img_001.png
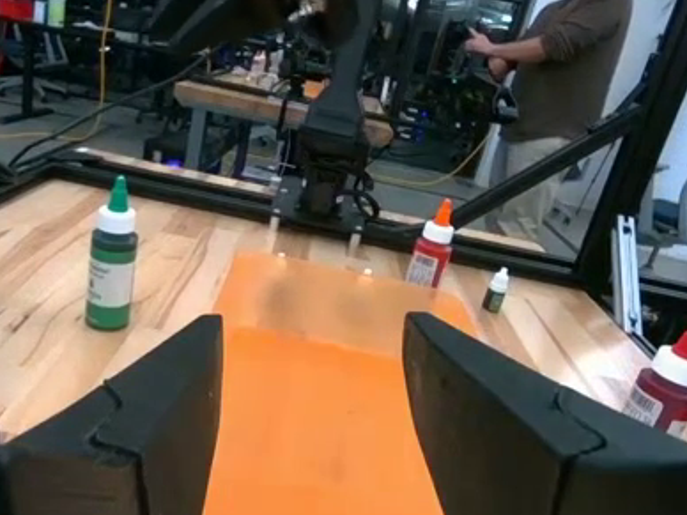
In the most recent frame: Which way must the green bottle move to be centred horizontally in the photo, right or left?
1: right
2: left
1: right
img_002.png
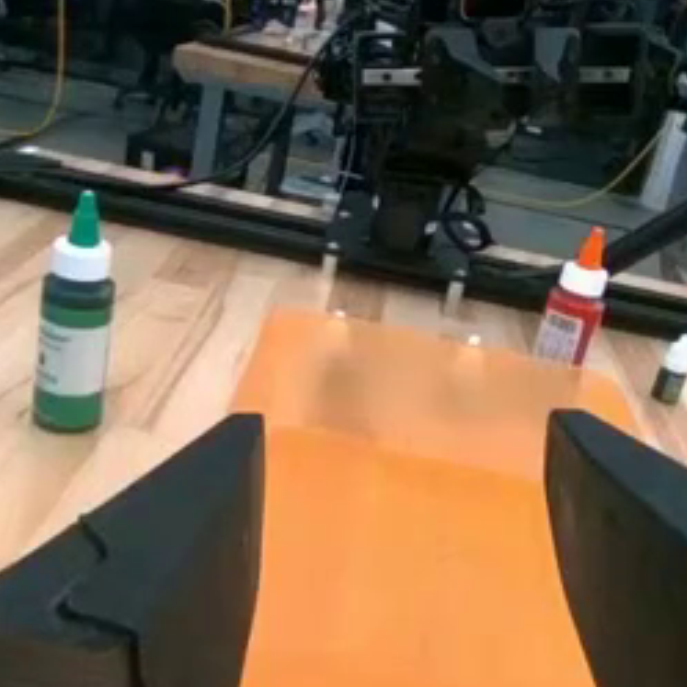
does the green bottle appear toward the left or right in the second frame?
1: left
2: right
1: left
